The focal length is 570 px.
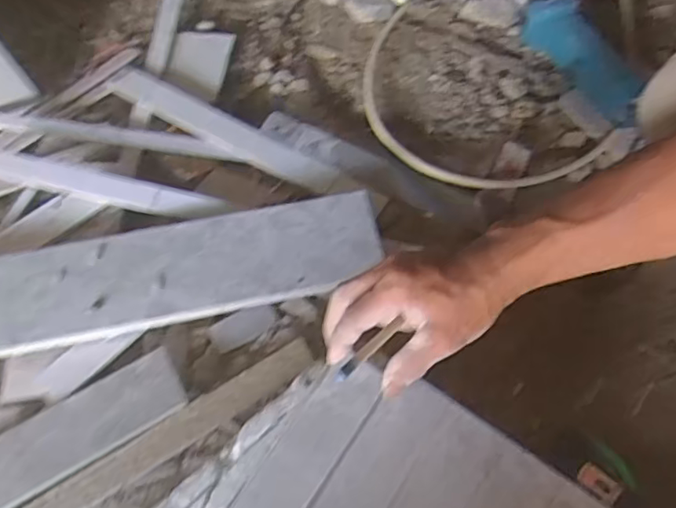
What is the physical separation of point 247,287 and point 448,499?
0.263 metres

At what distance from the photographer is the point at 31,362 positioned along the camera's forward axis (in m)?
0.544

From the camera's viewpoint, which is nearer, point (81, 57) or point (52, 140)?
point (52, 140)

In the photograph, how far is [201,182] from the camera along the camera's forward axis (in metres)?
0.691

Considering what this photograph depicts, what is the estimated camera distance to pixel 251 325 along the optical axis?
22.96 inches

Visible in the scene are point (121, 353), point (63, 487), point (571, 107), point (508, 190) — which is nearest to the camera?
point (63, 487)

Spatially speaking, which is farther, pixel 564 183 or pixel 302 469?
pixel 564 183

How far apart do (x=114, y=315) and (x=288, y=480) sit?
249mm

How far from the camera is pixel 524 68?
76.4cm

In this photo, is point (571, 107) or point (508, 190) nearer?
point (508, 190)

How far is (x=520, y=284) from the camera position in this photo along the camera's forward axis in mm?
411

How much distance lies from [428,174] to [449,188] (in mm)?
29

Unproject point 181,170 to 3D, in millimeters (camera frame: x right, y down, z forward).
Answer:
(-191, -103, 693)

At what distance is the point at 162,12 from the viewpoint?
32.16 inches

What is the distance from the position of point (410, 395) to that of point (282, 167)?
33.2 cm

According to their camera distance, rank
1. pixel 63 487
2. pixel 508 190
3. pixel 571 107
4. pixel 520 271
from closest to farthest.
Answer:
pixel 520 271, pixel 63 487, pixel 508 190, pixel 571 107

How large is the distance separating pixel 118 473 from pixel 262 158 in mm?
357

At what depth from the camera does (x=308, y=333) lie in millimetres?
581

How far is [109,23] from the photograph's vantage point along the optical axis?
0.834 m

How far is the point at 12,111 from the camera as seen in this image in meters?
0.694

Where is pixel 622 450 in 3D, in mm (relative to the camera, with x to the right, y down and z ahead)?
(262, 180, 545)

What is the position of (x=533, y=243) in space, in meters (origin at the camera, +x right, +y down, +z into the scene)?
(0.134, -0.008, 0.394)

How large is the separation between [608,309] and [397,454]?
0.317 metres
